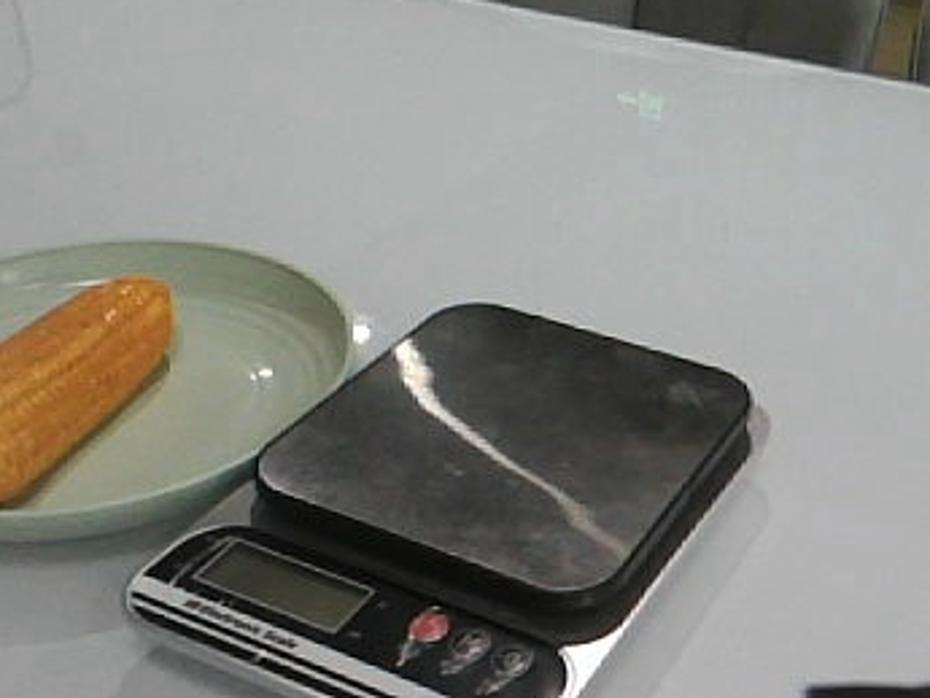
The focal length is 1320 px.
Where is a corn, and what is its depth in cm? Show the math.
Pixel: (25, 402)
Endpoints: (3, 341), (79, 443)
Apparent size = sqrt((79 - 3)^2 + (443 - 341)^2) = 127 px
Real size: about 4.5 cm
Distance from the camera = focal length * real size / apparent size = 1320 * 4.5 / 127 = 46.8 cm
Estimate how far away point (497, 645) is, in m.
0.396
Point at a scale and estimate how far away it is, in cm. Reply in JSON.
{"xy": [473, 513], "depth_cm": 42.6}
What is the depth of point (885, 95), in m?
0.879
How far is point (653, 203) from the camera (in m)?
0.722
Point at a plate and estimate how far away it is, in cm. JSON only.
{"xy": [265, 343], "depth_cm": 56.3}
